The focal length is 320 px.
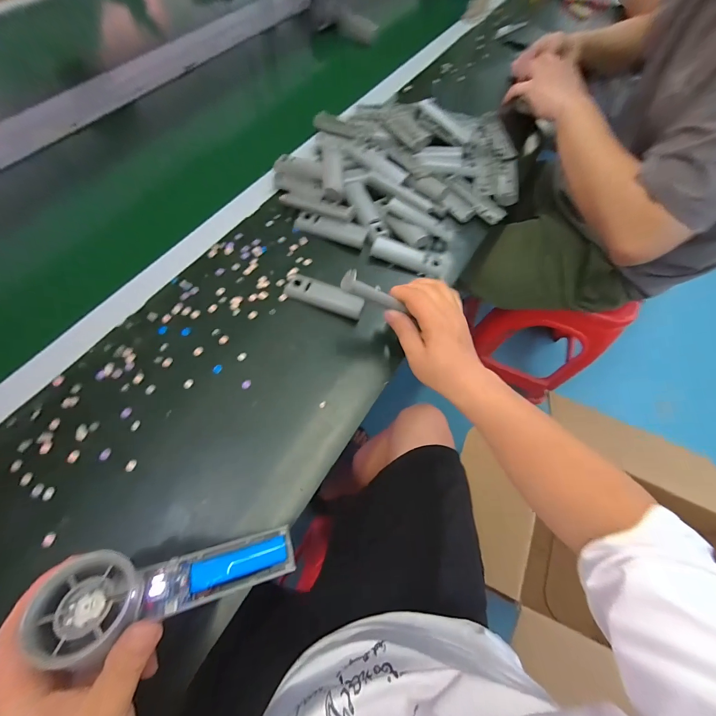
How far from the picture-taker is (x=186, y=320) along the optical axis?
40.0 cm

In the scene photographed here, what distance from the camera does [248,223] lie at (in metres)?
0.479

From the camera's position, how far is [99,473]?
320 mm

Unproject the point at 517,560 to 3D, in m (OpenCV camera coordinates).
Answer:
(0.299, 0.380, 0.610)

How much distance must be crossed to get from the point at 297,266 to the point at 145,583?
14.50 inches

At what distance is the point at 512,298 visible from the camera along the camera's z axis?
0.846 meters

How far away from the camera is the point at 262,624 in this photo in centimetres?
51.5

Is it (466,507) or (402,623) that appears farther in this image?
(466,507)

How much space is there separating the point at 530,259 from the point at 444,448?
0.510 meters

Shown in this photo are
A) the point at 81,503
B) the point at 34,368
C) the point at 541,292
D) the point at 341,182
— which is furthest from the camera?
the point at 541,292

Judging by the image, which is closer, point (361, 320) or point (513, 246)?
point (361, 320)

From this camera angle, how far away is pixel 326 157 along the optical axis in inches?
19.88

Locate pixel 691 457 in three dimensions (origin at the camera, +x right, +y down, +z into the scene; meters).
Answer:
(0.859, 0.256, 0.837)

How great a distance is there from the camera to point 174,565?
0.773ft

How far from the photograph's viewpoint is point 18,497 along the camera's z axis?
30.4 cm

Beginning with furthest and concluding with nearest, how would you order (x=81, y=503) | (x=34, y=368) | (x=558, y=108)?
1. (x=558, y=108)
2. (x=34, y=368)
3. (x=81, y=503)

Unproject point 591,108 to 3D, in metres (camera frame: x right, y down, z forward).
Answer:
(0.368, -0.393, 0.512)

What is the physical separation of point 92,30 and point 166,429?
1.400 metres

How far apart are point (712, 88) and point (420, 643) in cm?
82.1

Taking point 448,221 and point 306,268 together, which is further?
point 448,221

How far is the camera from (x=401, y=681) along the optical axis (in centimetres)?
28.9

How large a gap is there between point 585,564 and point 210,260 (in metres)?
0.550

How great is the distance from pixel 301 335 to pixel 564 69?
26.47 inches
